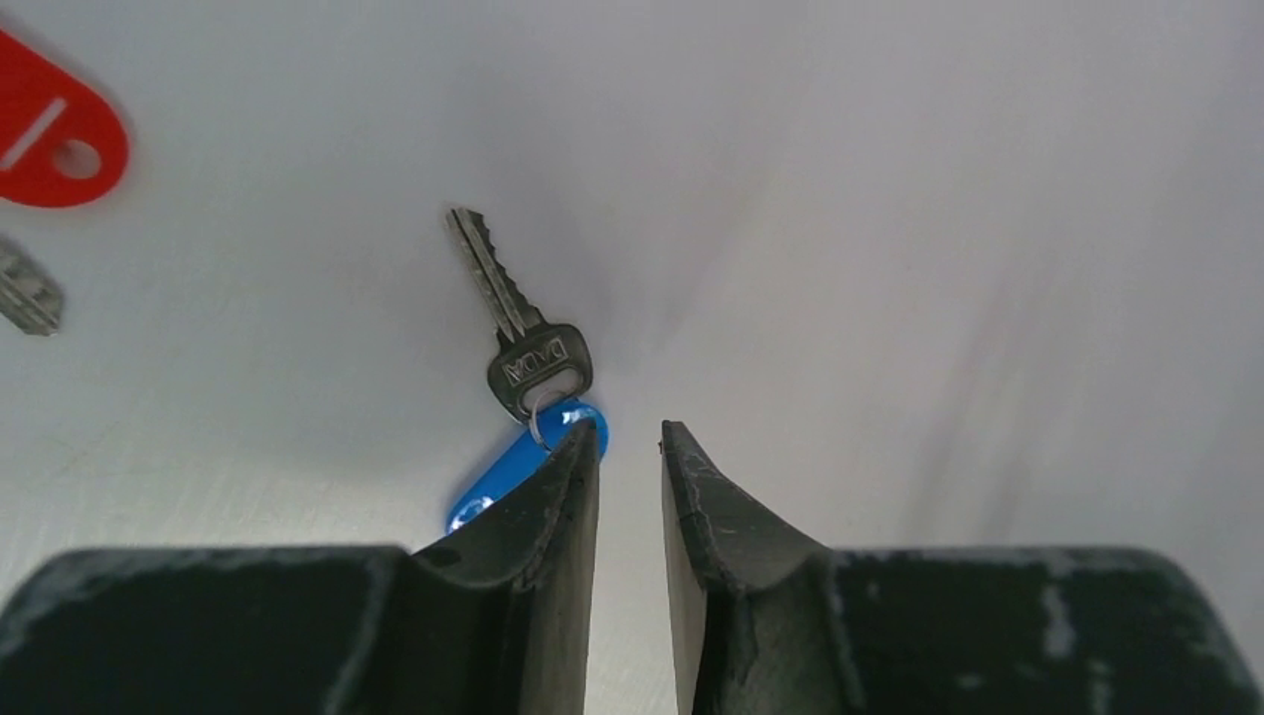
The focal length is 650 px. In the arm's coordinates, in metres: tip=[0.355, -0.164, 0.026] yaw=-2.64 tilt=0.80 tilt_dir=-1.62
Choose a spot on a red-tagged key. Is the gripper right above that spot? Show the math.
Red-tagged key: at (63, 137)
Spot straight below the gripper: (596, 416)
Gap right in the picture ≈ -0.096 m
Gap up in the picture ≈ 0.063 m
Picture right, in the arm's axes = (cos(yaw), sin(yaw)) = (cos(-2.64), sin(-2.64)) = (-0.877, -0.481)
Picture up, in the arm's axes = (-sin(yaw), cos(yaw)) = (0.481, -0.877)
Move = gap right × picture right + gap up × picture up = -0.096 × (-0.877, -0.481) + 0.063 × (0.481, -0.877) = (0.114, -0.009) m
Target = tip + move = (0.355, -0.164) + (0.114, -0.009) = (0.469, -0.173) m
Distance to move = √(0.114² + (-0.009)²) = 0.114 m
Lined up (within 0.02 m)? 0.114 ≥ 0.02, so no
